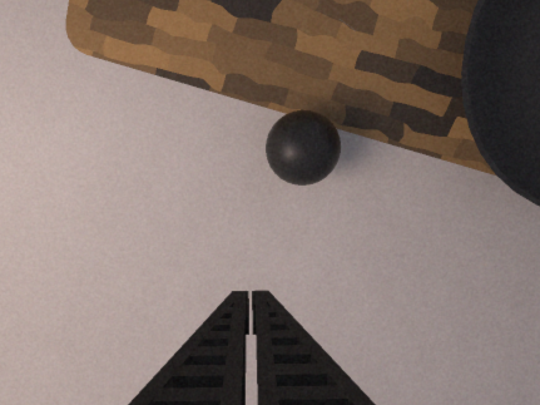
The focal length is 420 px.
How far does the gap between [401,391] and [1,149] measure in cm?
32.3

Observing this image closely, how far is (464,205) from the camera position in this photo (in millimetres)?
276

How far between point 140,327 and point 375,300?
0.167 metres

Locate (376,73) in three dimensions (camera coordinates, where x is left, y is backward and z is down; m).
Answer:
(-0.063, -0.254, -0.076)

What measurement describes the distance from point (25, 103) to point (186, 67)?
10.4 centimetres

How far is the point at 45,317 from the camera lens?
0.961ft

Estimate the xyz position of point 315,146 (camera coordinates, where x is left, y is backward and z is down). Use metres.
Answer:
(-0.023, -0.222, -0.030)

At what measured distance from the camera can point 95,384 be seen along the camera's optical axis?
1.009 ft

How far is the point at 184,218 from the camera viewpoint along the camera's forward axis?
27.5 centimetres

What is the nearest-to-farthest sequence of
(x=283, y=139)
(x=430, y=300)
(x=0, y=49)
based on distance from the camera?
(x=283, y=139), (x=0, y=49), (x=430, y=300)

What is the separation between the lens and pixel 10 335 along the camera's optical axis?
0.296 m

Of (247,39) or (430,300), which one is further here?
(430,300)

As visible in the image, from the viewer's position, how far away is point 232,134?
262 mm

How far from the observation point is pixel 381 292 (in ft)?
0.954

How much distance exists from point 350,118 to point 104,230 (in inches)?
6.91

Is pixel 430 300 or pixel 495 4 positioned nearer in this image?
pixel 495 4

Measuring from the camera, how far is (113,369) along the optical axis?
11.98 inches
